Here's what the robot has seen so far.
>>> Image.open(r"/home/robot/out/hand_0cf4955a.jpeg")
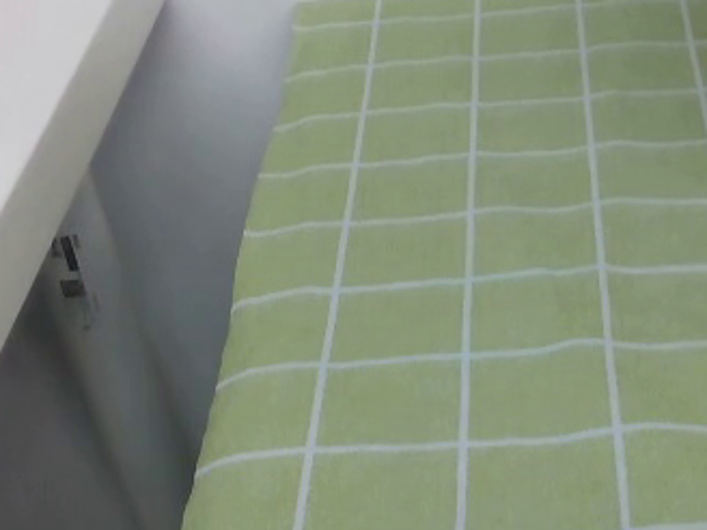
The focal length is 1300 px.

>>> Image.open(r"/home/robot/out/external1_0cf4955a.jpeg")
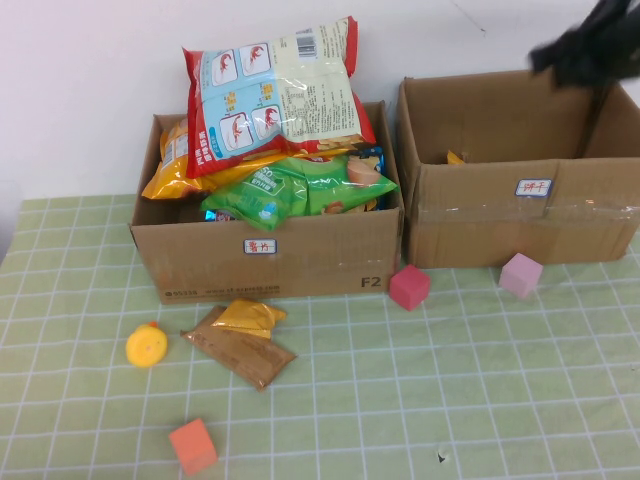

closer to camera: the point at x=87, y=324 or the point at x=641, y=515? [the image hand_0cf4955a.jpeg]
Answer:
the point at x=641, y=515
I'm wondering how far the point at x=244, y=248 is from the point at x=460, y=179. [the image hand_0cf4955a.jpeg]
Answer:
9.7 cm
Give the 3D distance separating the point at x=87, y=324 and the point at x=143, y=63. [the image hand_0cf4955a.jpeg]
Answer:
14.9 cm
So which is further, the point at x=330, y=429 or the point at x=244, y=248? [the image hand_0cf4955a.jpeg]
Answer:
the point at x=244, y=248
